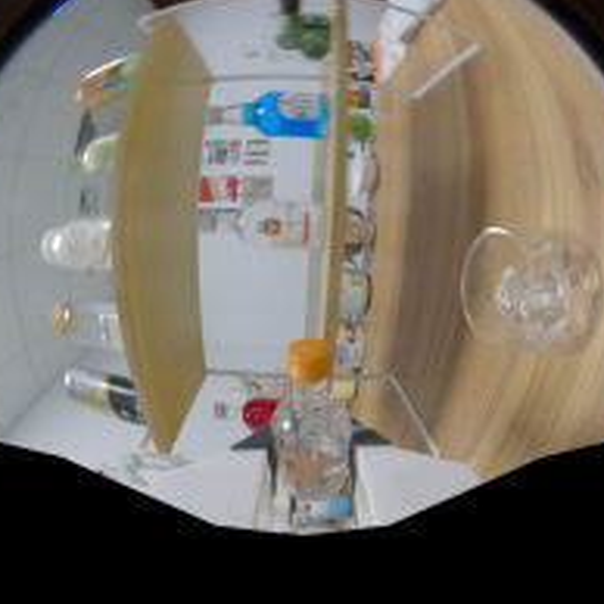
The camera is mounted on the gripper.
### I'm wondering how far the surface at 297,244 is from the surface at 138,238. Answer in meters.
I get 0.140 meters.

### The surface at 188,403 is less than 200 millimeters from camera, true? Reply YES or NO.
NO.

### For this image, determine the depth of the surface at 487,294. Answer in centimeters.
I'd estimate 14.5 centimeters.

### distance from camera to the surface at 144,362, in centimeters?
About 22.2 centimeters from the camera.

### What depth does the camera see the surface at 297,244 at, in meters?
The depth is 0.197 meters.

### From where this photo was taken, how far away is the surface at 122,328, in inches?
Looks like 7.6 inches.

